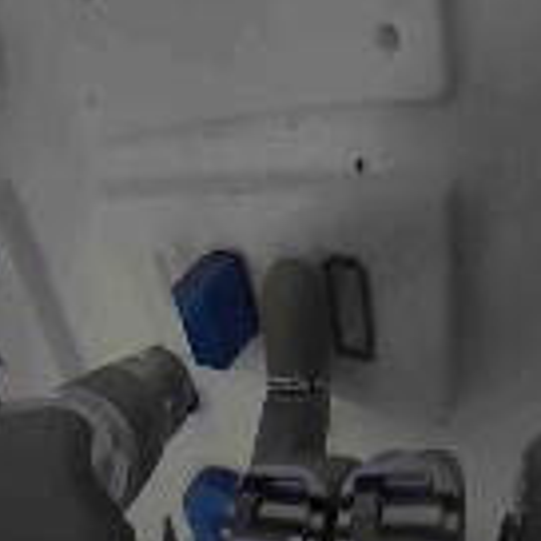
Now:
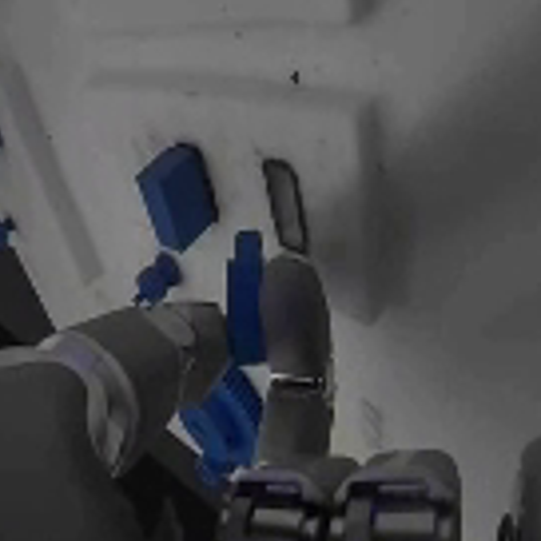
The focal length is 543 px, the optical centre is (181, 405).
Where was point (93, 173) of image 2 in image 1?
[100, 295]
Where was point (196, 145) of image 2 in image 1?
[239, 251]
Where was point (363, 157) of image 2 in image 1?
[446, 246]
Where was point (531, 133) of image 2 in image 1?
out of view
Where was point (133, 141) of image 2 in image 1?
[156, 254]
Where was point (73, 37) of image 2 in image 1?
[83, 146]
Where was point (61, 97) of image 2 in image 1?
[63, 216]
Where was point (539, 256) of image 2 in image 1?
out of view
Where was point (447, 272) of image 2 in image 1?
[528, 360]
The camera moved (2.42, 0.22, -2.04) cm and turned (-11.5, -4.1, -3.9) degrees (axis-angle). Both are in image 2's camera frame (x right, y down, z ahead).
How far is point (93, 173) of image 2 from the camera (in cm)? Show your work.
In image 1: (100, 295)
Lens distortion: too large to triangulate
Depth by eye ≈ 23.3 cm
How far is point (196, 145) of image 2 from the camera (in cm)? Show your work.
In image 1: (239, 251)
Lens distortion: too large to triangulate
Depth by eye ≈ 15.4 cm
